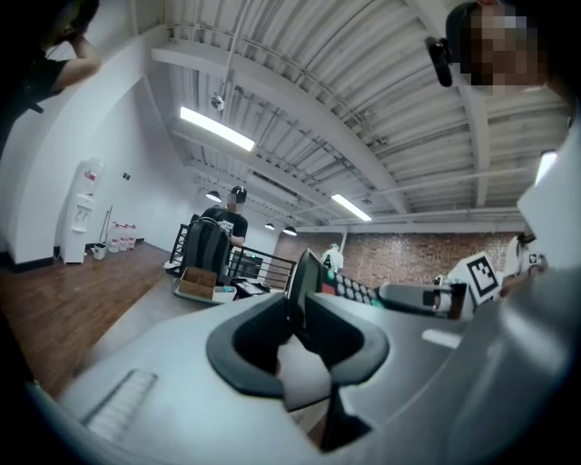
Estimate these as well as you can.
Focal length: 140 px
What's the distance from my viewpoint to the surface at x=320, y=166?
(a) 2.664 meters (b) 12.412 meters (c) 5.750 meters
(a) 2.664 meters
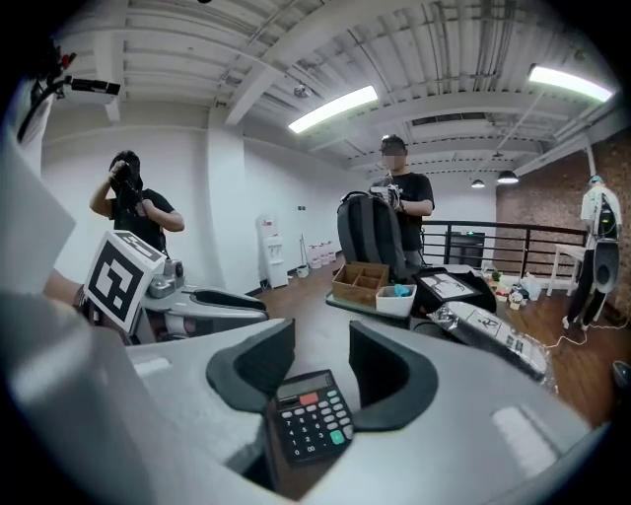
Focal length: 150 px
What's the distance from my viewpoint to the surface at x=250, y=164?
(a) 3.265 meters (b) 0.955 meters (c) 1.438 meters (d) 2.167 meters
(d) 2.167 meters
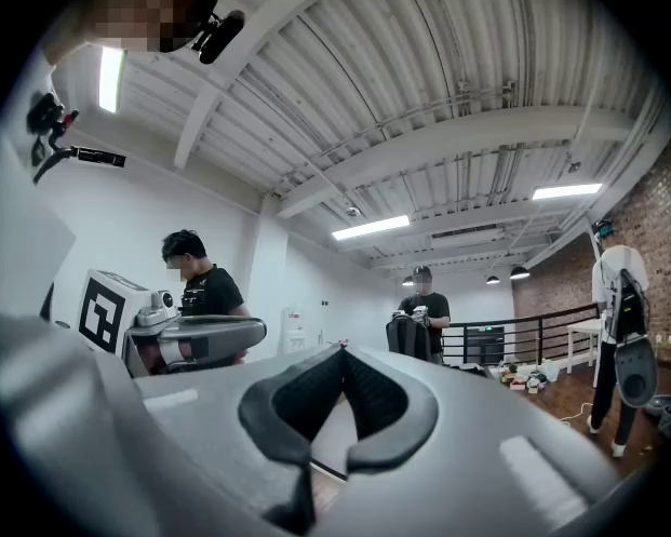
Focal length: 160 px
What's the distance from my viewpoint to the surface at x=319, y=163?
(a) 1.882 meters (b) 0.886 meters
(a) 1.882 meters
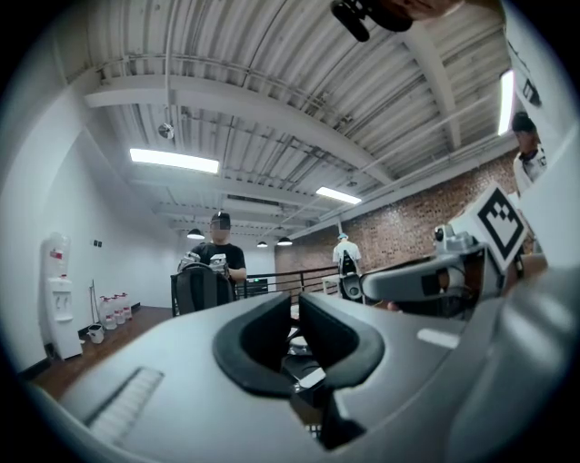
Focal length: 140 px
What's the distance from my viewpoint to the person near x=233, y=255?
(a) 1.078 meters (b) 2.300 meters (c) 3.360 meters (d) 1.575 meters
(a) 1.078 meters
